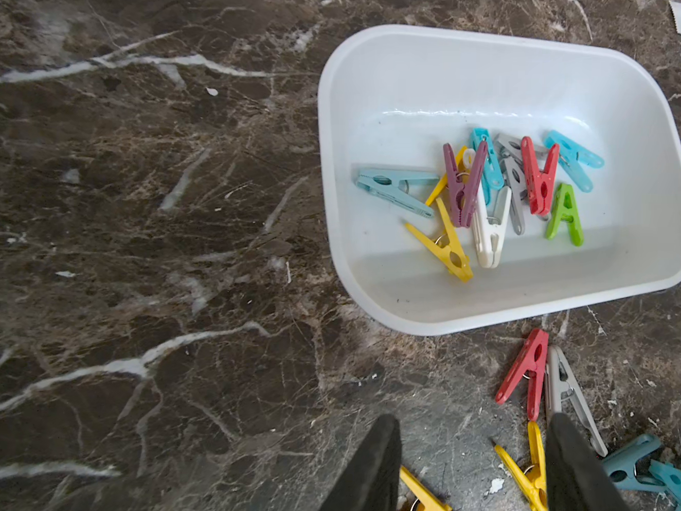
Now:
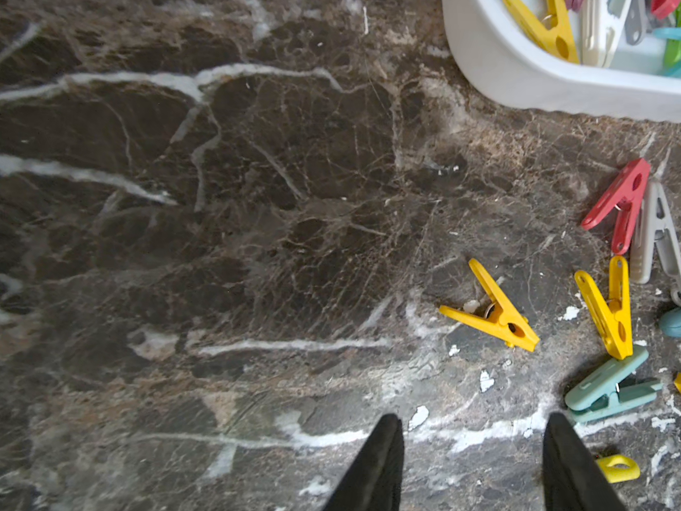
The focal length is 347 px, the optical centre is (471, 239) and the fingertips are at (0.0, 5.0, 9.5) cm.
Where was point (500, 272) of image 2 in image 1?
[423, 463]
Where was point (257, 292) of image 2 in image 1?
out of view
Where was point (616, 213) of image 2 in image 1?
[526, 381]
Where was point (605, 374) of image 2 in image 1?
out of view
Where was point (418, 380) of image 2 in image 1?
out of view
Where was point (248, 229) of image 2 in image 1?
[186, 481]
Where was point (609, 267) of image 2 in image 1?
[527, 432]
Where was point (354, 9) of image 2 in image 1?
[278, 265]
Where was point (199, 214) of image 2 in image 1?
[140, 478]
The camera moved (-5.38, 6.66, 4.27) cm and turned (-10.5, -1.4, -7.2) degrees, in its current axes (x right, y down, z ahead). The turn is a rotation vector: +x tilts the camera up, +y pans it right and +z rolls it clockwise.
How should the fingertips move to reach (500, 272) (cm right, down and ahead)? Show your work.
In image 1: (423, 463)
Lens distortion: small, but non-square pixels can throw off triangulation
Depth ≈ 19.2 cm
Right of the camera = (x - centre x) · depth / focal length = (500 - 471) · 19.2 / 347 = 1.6 cm
Down from the camera = (y - centre y) · depth / focal length = (272 - 239) · 19.2 / 347 = 1.8 cm
From the fingertips = (right, down, depth) - fingertips = (1.6, 1.8, 19.2) - (0.0, 5.0, 9.5) = (1.6, -3.2, 9.7) cm
Between the fingers? no
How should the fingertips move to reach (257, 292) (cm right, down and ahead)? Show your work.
In image 1: out of view, so can't triangulate
Depth ≈ 15.5 cm
Right of the camera ≈ -9.6 cm
Down from the camera ≈ 2.2 cm
From the fingertips = (right, down, depth) - fingertips = (-9.6, 2.2, 15.5) - (0.0, 5.0, 9.5) = (-9.6, -2.8, 6.0) cm
Between the fingers? no
